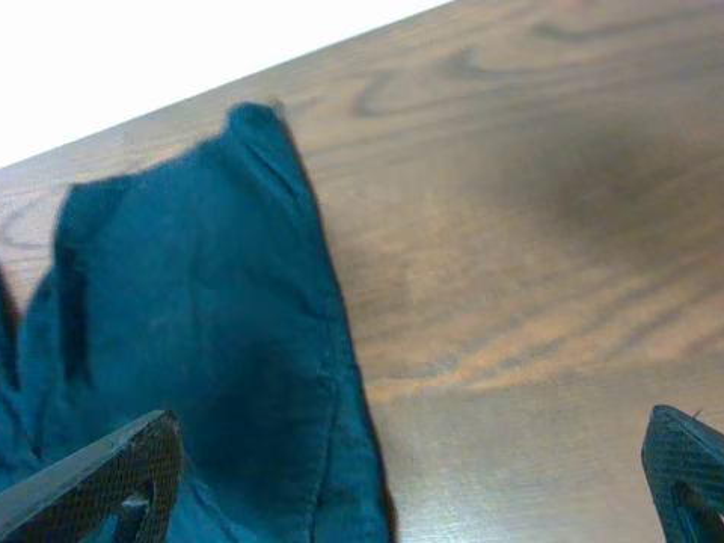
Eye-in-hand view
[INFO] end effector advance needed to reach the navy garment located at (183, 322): 29.3 centimetres
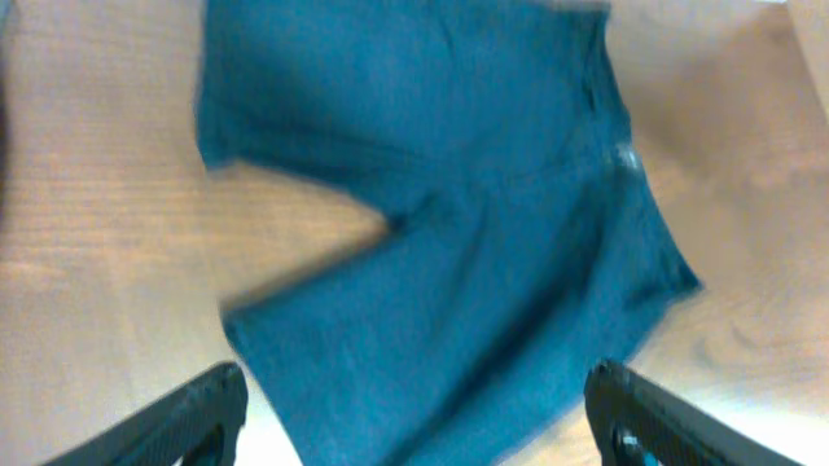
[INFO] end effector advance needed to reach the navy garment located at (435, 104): 39.6 centimetres
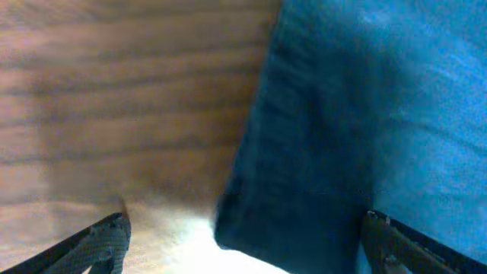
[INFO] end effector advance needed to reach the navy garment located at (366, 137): 1.9 centimetres
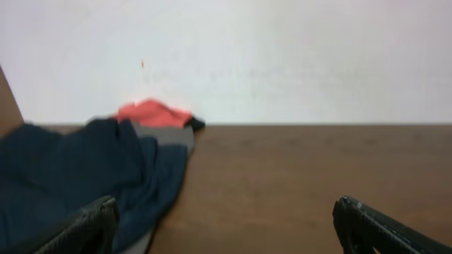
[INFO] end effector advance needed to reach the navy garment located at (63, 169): 23.2 centimetres
